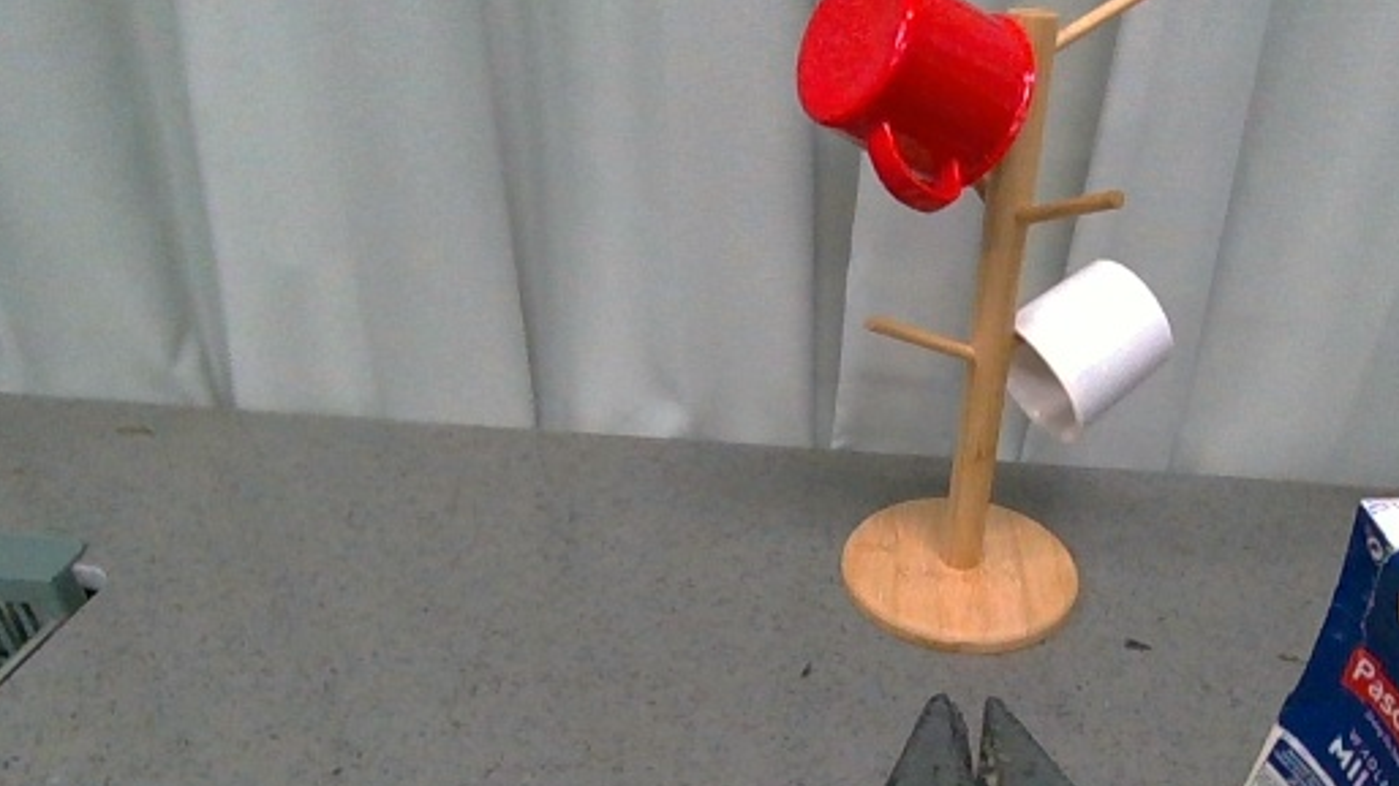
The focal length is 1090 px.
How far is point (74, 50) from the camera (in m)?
0.61
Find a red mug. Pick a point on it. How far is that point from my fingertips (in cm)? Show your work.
Where the fingertips would meet: at (960, 734), depth ≈ 10.2 cm
Red mug: at (921, 72), depth ≈ 39.7 cm
Ahead = object depth - fingertip depth = 39.7 - 10.2 = 29.5 cm
Right of the fingertips ≈ 1.6 cm
Down from the fingertips ≈ -18.9 cm
Total distance = sqrt(ahead^2 + right^2 + down^2) = sqrt(29.5^2 + 1.6^2 + (-18.9)^2) = 35.1 cm
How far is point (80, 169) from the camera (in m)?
0.64
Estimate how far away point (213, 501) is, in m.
0.63
